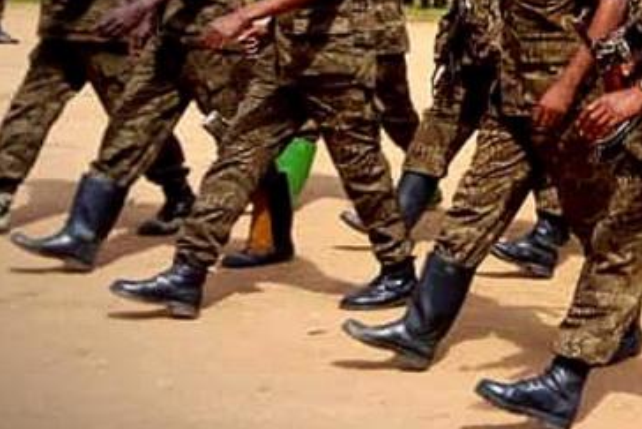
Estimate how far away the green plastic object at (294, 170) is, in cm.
764.1
